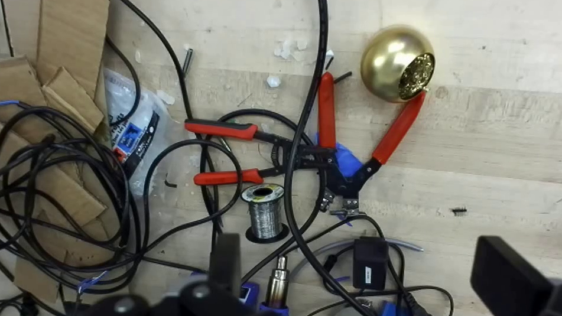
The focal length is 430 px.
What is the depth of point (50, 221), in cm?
56.4
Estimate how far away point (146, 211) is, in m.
0.552
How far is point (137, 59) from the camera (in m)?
0.491
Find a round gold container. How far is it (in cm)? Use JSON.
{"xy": [399, 52], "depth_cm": 37.4}
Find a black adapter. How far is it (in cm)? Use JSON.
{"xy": [370, 246], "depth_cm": 49.4}
